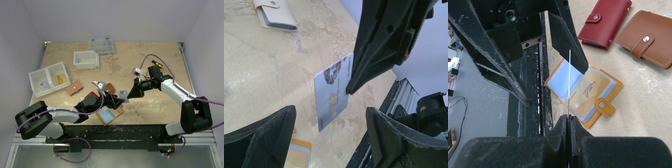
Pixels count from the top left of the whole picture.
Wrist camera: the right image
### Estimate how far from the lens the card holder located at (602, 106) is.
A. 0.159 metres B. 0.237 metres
B

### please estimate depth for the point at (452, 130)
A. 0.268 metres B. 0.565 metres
B

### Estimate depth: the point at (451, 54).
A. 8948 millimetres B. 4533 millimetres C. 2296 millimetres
C

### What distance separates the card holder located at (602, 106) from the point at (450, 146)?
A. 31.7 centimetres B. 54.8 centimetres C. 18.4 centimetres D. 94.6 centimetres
B

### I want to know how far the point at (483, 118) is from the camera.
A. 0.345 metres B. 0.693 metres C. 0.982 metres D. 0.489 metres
D

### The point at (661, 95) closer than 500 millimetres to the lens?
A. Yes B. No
A

